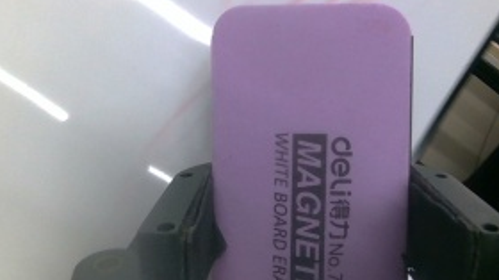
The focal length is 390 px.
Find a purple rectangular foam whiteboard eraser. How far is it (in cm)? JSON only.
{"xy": [312, 61], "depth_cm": 8.5}
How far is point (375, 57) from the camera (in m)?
0.086
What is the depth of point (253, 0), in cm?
12.6
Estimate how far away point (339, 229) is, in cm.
8.9
